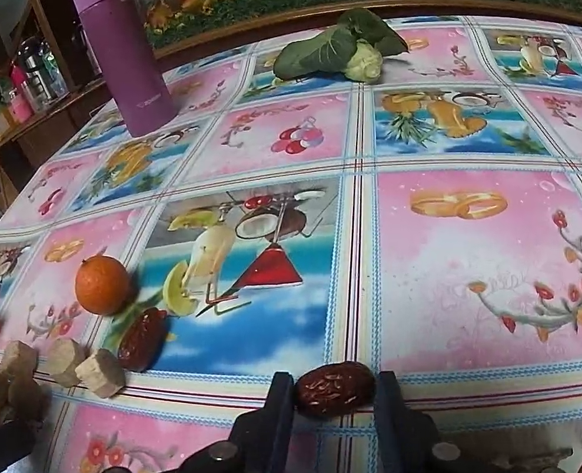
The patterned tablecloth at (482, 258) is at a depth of 5.9 inches.
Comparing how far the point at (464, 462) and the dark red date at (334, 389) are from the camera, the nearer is the point at (464, 462).
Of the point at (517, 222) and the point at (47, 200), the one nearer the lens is the point at (517, 222).
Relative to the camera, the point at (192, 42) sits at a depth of 44.5 inches.
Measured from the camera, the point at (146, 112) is 15.0 inches away.
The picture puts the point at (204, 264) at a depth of 7.7 inches.
